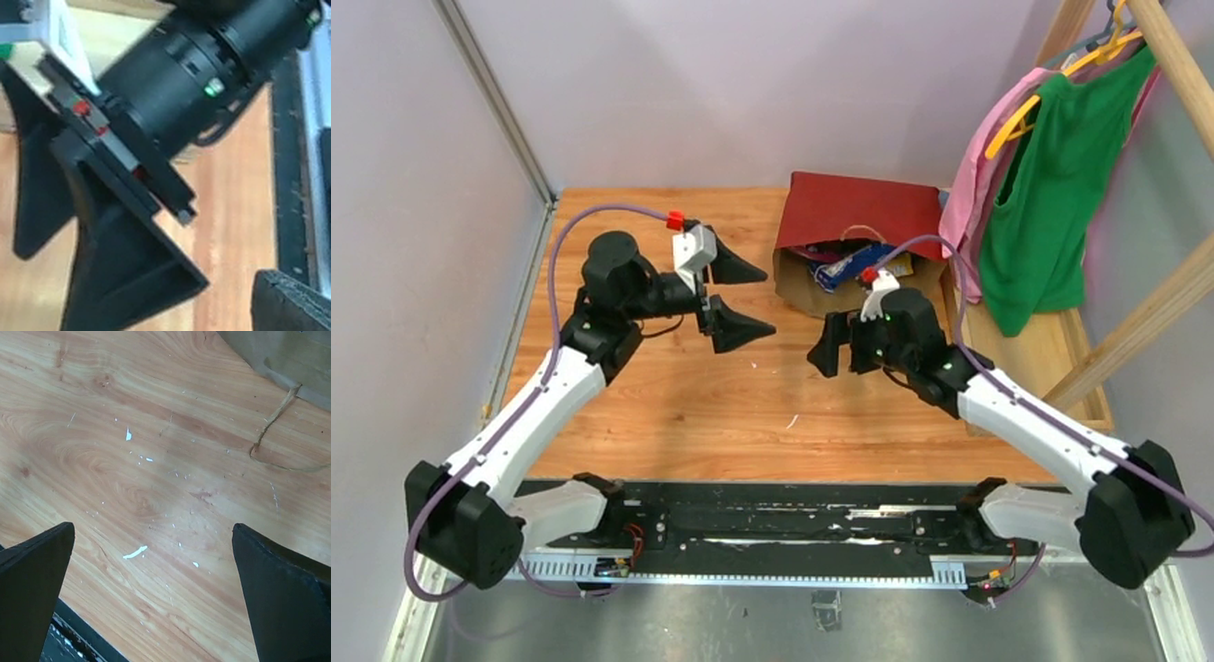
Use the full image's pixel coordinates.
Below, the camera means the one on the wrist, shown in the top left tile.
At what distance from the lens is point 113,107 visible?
26.5 cm

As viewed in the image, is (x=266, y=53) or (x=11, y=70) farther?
(x=11, y=70)

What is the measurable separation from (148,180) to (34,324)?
0.235m

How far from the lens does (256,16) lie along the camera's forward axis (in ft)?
0.960

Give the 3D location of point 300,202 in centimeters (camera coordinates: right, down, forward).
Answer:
(12.6, 3.7, 62.2)

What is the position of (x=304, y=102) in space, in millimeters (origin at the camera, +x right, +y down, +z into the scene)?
(150, -68, 719)

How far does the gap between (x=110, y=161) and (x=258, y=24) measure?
102 mm

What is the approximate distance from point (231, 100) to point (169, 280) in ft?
0.299

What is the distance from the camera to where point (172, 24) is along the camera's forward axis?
0.299 meters

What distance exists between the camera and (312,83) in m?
0.744

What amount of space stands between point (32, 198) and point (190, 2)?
0.502ft

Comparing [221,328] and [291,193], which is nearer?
[221,328]

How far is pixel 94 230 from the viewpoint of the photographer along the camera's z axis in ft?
0.856

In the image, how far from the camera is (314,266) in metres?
0.570

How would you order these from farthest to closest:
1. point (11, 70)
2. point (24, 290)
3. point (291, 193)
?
point (291, 193), point (24, 290), point (11, 70)

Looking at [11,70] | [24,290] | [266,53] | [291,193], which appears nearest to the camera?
[266,53]

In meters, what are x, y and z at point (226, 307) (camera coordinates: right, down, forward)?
(0.049, 0.118, 0.521)

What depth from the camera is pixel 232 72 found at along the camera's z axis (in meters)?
0.301

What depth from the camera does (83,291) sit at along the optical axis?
0.915 ft

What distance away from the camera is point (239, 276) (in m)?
0.546

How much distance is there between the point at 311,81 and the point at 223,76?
1.548 feet

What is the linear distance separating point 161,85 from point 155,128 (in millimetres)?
20

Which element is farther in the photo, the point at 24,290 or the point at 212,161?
the point at 212,161
